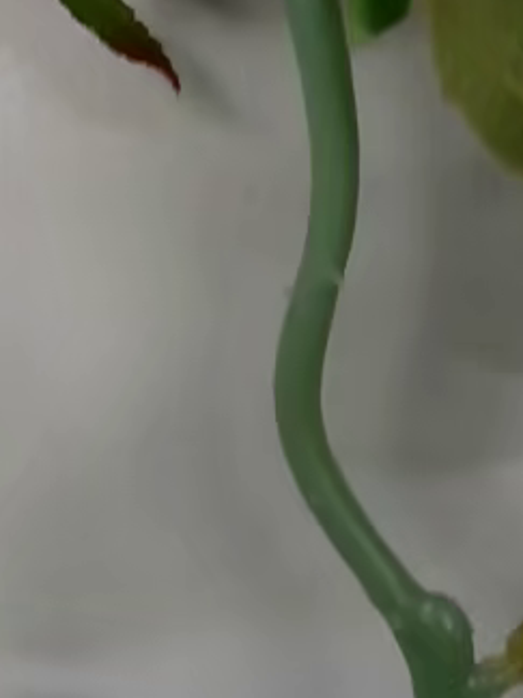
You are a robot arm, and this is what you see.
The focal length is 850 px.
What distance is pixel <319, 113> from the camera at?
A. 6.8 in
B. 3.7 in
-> B. 3.7 in
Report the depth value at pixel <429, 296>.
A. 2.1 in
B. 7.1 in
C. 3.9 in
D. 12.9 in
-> C. 3.9 in
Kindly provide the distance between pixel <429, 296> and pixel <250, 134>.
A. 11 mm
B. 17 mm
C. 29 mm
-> C. 29 mm
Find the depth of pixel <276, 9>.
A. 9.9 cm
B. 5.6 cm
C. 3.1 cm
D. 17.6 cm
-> A. 9.9 cm
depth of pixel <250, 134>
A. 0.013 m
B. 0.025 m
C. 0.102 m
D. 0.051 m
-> C. 0.102 m
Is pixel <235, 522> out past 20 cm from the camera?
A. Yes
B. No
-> B. No
